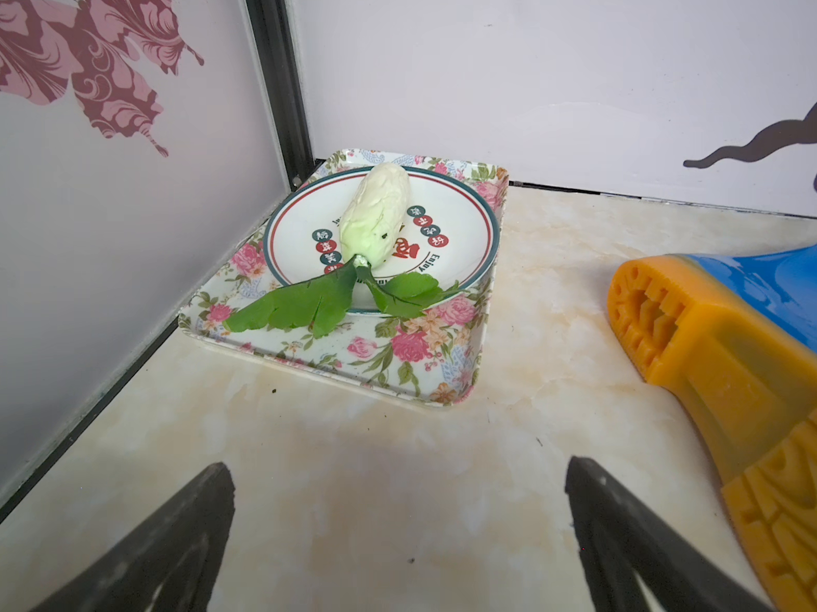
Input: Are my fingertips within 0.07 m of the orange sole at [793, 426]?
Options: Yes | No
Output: No
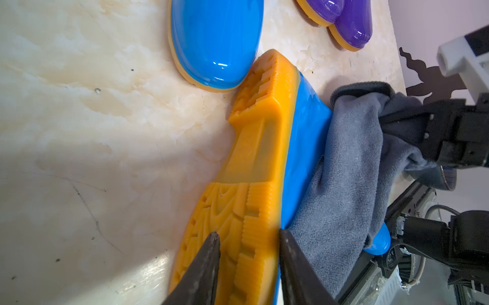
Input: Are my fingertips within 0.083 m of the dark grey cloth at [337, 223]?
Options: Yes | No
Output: No
